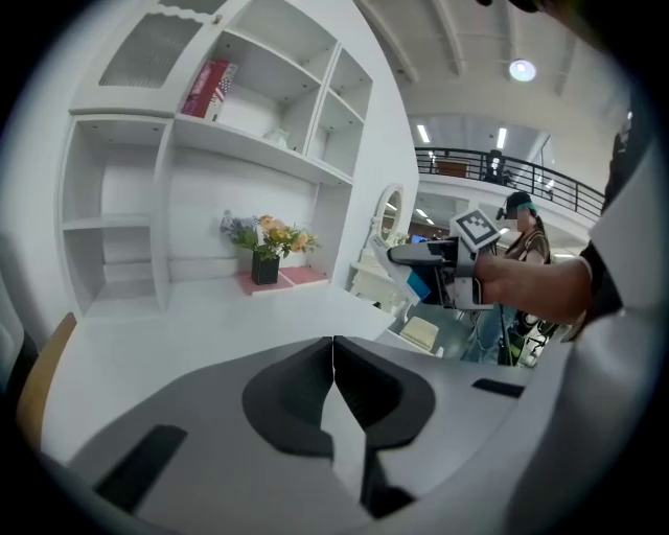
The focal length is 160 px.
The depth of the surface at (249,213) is 63.9 centimeters.
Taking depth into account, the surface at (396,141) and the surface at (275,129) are 149.8 centimeters apart.
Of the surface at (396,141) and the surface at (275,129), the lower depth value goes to the surface at (275,129).
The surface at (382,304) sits 122.0 centimeters from the camera.
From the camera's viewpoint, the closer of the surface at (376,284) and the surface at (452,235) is the surface at (452,235).
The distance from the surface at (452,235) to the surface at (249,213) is 73.0 centimeters.
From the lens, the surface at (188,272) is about 50.1 centimeters away.
